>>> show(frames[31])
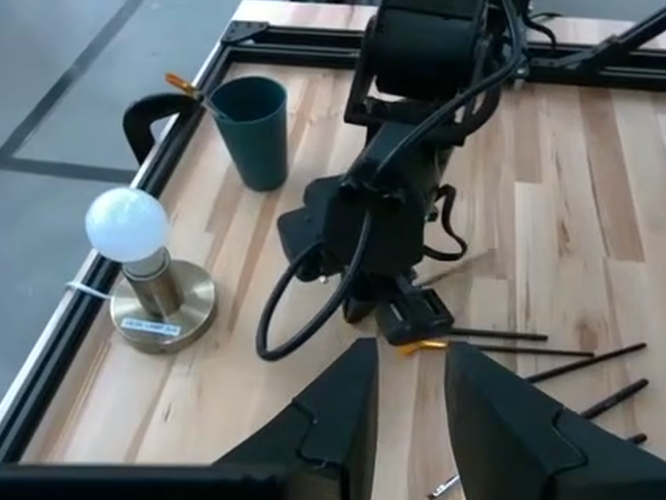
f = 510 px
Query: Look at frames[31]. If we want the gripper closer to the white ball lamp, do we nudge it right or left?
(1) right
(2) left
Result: (2)
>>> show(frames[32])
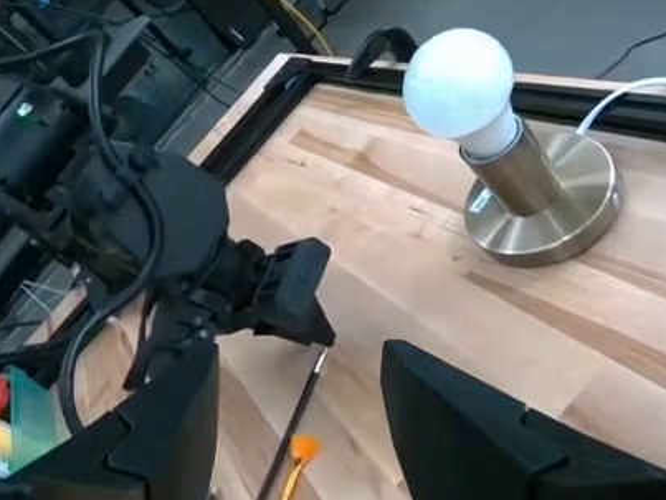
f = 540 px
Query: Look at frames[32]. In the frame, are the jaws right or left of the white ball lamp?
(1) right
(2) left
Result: (2)
